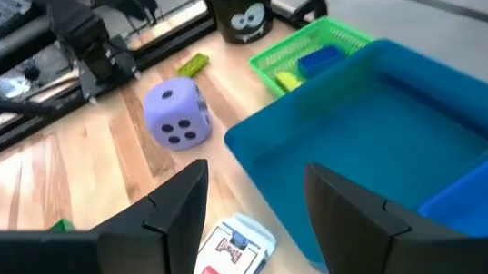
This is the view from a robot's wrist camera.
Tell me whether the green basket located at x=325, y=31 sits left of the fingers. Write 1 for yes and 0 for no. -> 0
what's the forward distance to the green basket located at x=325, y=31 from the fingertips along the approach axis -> Approx. 40.3 centimeters
